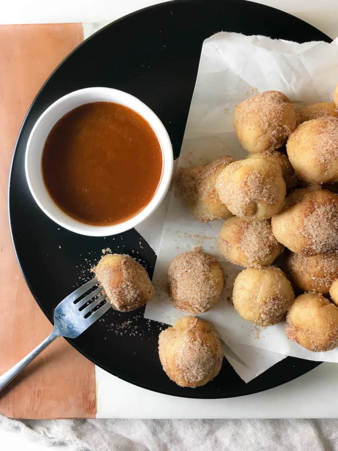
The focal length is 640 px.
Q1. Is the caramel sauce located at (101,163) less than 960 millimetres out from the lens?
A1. Yes.

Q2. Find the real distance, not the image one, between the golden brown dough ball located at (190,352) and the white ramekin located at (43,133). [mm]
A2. 161 millimetres.

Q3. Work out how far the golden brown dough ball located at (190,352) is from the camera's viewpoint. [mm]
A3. 398 millimetres.

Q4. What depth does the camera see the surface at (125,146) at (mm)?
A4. 393 millimetres.

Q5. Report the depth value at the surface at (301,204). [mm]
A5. 382 millimetres.

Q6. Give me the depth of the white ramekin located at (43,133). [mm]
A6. 392 millimetres.

